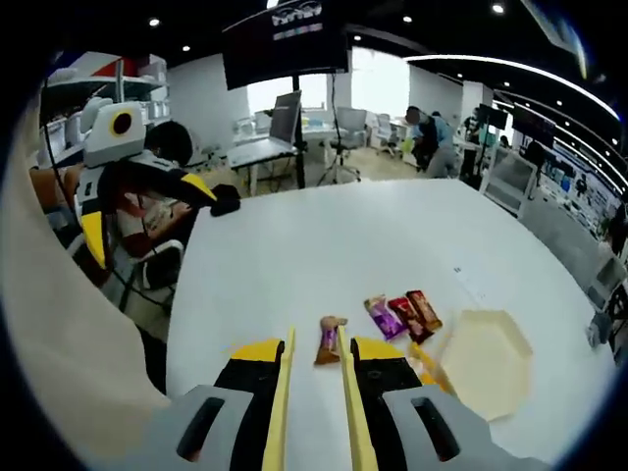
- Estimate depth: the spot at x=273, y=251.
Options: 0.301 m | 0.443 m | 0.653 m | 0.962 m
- 0.443 m
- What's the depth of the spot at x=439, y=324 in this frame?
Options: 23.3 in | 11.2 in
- 11.2 in
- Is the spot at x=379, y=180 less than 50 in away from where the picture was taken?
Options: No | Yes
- No
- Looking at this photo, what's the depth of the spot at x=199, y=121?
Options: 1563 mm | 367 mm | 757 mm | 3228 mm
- 3228 mm
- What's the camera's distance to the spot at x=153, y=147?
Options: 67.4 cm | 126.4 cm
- 67.4 cm
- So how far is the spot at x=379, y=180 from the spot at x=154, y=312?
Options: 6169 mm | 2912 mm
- 2912 mm
